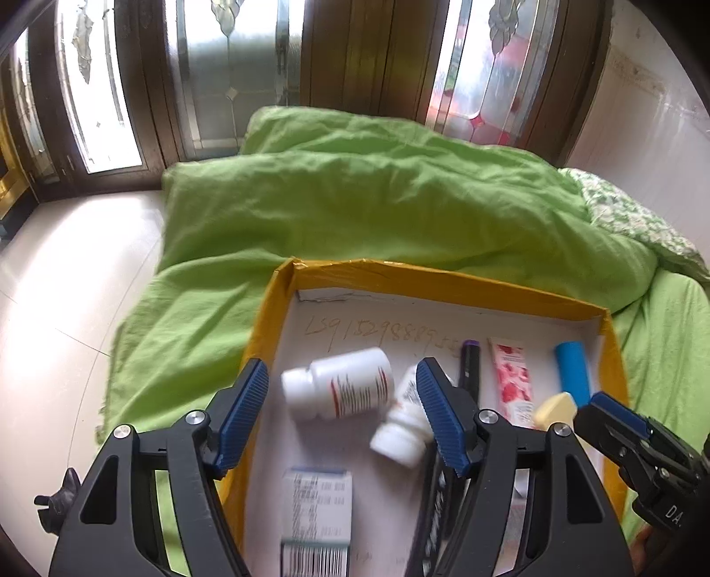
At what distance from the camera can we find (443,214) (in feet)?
0.715

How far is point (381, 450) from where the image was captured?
0.126 m

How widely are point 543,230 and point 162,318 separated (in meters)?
0.341

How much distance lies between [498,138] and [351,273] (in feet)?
3.046

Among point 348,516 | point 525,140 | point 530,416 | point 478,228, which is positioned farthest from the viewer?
point 525,140

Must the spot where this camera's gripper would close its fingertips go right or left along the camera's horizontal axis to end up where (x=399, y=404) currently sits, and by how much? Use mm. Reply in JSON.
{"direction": "right", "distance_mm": 31}

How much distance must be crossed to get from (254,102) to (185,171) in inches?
31.25

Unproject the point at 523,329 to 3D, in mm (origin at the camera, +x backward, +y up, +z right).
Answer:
(-195, -32, 155)

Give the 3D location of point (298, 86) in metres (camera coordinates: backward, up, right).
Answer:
(-0.692, 0.660, -0.139)

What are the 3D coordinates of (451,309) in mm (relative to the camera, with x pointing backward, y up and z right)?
(-199, -14, 84)

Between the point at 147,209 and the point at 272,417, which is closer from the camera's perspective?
the point at 272,417

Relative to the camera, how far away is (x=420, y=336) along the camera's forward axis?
189 millimetres

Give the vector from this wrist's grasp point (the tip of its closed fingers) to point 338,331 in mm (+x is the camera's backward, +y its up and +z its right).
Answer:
(-57, 8, -2)

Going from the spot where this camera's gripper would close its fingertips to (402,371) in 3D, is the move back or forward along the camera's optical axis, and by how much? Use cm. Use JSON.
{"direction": "forward", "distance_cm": 4.5}

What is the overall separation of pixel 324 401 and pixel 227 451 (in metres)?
0.070

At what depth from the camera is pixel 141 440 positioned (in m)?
0.062

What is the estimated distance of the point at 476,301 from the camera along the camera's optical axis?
0.195m

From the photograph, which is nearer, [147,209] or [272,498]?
[272,498]

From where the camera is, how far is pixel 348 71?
0.630 m

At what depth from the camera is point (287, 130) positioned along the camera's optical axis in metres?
0.316

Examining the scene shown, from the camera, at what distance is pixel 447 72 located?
1.924 ft

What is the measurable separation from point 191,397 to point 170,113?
1127 mm

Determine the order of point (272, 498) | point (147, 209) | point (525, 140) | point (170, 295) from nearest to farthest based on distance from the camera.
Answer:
point (272, 498), point (170, 295), point (525, 140), point (147, 209)

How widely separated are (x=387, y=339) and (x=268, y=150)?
0.920 ft

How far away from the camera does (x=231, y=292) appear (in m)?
0.190

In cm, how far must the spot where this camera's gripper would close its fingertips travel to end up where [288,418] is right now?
5.8

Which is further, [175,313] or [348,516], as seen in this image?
[175,313]
